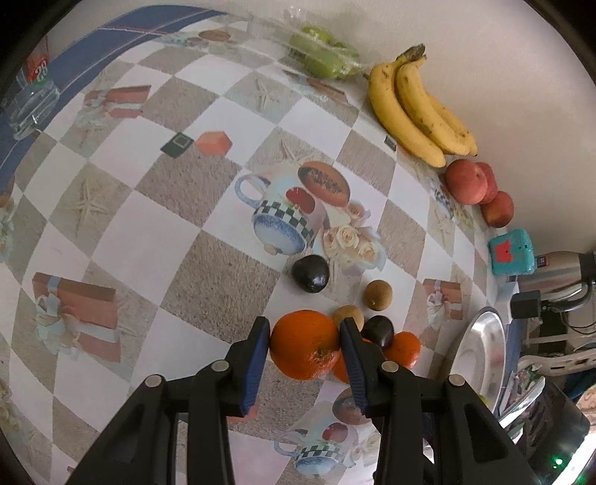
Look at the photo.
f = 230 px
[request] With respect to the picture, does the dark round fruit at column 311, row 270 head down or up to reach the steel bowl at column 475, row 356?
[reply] down
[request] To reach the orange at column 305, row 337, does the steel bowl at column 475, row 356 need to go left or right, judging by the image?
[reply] left
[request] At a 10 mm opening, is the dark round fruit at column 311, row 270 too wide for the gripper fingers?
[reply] yes
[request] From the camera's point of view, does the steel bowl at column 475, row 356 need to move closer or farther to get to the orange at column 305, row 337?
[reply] closer
